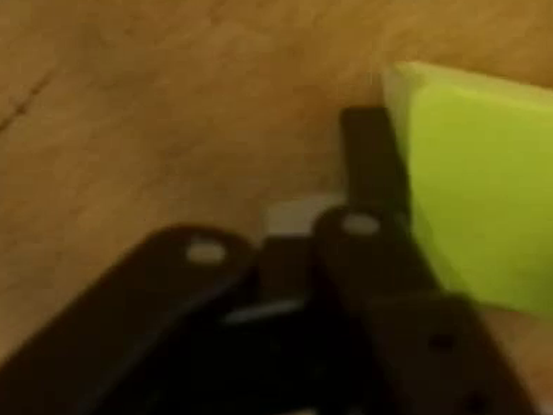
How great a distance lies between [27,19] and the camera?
0.546 ft

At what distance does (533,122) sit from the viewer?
140 millimetres

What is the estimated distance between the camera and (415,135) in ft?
0.463

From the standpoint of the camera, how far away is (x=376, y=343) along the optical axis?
0.097 m

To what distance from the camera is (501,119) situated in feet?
0.460

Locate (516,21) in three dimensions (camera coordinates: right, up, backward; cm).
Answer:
(3.8, 2.9, -16.2)

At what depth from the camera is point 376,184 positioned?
140 mm

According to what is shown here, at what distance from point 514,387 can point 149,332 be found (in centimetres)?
3.6

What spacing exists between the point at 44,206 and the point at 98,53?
28mm

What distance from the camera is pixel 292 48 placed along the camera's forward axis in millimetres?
165

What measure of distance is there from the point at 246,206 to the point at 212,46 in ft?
0.089

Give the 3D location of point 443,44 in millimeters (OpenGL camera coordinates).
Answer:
(27, 26, -163)

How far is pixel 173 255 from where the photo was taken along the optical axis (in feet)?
0.388

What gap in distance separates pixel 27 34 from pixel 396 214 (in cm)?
7.2

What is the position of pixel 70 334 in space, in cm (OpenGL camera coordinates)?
(-2.0, -1.2, -10.6)

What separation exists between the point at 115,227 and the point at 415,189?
0.185 feet

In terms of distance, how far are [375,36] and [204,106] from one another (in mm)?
30

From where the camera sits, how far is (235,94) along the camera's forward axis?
168 millimetres
